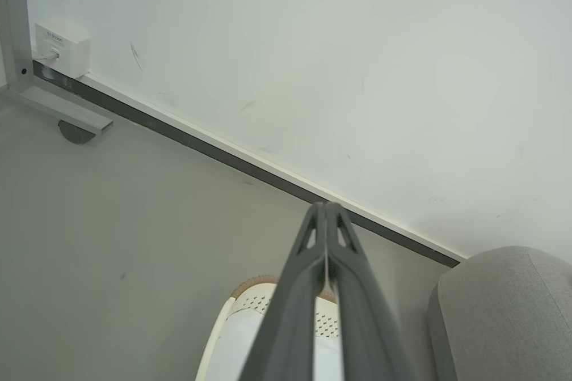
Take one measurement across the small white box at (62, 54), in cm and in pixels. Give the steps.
Physical span ≈ 10.9 cm
Edges: (62, 21), (62, 73)
Apparent span = 73 - 21 = 52 px
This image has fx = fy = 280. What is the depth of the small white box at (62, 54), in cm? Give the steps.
Depth = focal length · physical span / apparent span = 280 · 10.9 / 52 = 58.7 cm
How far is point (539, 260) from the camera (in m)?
0.546
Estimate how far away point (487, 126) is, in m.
0.641
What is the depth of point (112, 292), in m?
0.442
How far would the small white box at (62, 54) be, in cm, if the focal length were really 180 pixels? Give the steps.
Depth = focal length · physical span / apparent span = 180 · 10.9 / 52 = 37.7 cm
